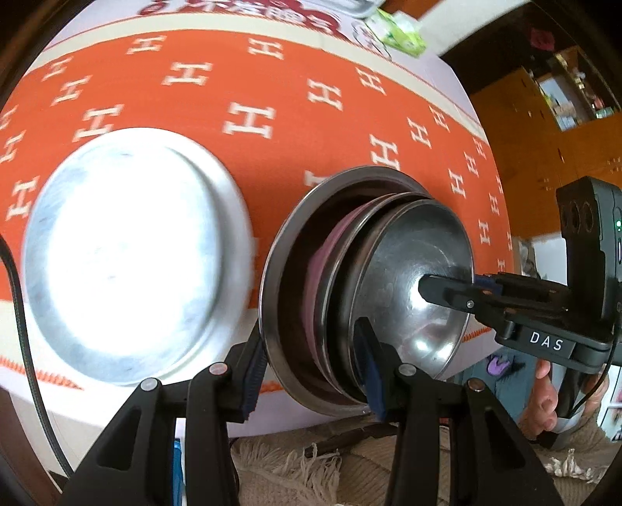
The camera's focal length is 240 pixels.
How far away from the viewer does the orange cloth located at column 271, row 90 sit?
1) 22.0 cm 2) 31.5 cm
1
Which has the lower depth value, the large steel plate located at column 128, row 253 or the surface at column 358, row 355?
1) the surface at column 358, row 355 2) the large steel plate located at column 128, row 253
1
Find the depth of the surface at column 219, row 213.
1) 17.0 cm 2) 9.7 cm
1
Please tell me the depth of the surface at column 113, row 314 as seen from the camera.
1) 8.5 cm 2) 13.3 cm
2
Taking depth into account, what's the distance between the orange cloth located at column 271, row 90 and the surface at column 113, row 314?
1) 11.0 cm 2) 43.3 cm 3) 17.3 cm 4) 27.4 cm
4
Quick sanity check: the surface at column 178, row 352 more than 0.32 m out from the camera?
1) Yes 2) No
2
